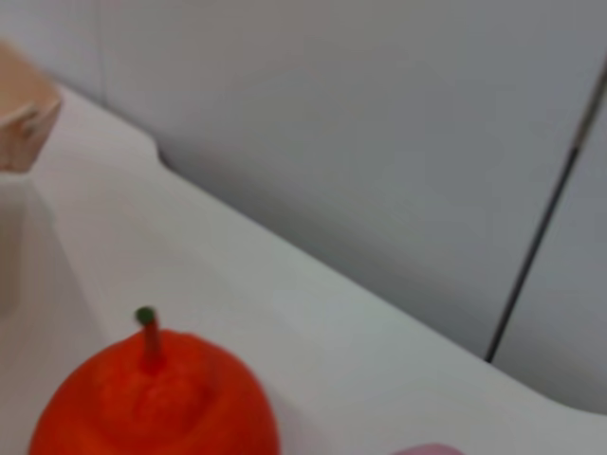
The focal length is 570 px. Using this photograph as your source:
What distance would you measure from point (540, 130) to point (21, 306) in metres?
0.307

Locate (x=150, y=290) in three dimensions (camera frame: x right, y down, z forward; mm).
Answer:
(-101, 39, 364)

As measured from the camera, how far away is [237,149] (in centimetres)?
45.8

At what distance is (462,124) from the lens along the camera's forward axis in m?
0.326

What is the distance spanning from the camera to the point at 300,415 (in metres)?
0.304

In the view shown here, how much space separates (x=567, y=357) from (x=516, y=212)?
0.096m

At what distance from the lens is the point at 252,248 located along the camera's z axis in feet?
1.355

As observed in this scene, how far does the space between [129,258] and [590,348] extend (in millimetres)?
292

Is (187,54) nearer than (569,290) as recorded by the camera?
No

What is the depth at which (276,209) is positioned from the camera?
457mm

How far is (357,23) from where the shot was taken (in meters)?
0.342

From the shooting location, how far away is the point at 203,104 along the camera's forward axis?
1.514 feet

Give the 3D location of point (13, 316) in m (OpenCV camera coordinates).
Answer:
(-0.170, 0.050, 0.333)

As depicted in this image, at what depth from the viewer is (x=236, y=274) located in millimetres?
388

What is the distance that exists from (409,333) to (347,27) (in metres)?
0.192

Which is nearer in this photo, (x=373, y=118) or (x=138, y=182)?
(x=373, y=118)

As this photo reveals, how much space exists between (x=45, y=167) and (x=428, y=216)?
307mm

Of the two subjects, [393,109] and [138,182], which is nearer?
[393,109]

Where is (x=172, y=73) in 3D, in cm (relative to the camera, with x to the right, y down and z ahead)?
(-11.2, -12.7, 47.0)

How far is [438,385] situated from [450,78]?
174 mm

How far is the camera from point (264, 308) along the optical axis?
0.364 metres
